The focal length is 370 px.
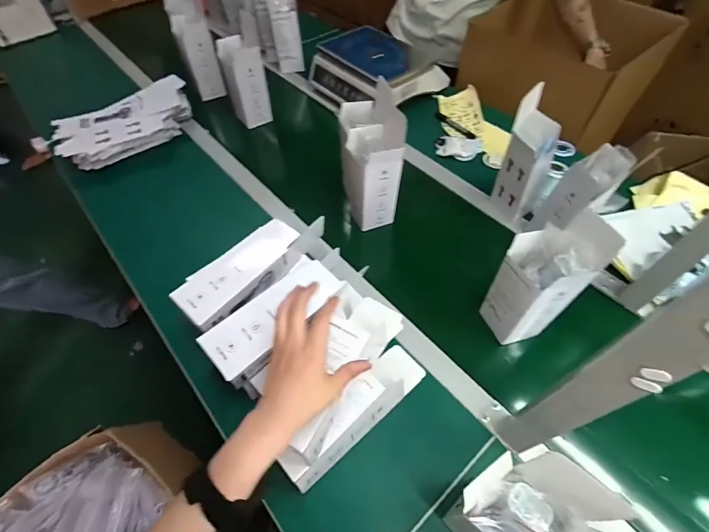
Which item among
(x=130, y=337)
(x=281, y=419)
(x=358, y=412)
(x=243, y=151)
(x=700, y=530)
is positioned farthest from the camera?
(x=130, y=337)

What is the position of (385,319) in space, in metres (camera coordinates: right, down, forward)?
(0.049, 0.083, 0.577)

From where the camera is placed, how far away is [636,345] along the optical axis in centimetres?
28.2

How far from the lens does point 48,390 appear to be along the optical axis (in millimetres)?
1348

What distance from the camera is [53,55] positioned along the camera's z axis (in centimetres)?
137.5

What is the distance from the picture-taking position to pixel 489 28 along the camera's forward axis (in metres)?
1.122

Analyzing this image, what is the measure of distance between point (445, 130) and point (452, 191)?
227 mm

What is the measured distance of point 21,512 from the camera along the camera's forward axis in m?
0.790

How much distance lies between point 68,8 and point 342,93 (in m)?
1.170

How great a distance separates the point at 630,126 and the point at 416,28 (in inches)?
48.75

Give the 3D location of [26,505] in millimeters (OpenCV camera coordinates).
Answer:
(-714, 521, 802)

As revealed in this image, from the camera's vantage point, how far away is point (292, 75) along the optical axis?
42.15 inches

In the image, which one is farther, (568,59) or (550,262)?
(568,59)

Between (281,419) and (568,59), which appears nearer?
(281,419)

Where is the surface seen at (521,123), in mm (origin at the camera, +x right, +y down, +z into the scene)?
(290, -248, 640)

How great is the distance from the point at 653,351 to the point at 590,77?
81.4cm

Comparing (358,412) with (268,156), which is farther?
(268,156)

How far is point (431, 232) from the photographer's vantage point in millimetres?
823

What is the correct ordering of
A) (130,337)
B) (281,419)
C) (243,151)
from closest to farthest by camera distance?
1. (281,419)
2. (243,151)
3. (130,337)

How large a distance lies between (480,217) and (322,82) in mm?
587

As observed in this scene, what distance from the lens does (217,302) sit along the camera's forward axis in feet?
1.681

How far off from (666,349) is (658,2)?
1.811m

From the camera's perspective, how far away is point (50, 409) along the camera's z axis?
1.348m
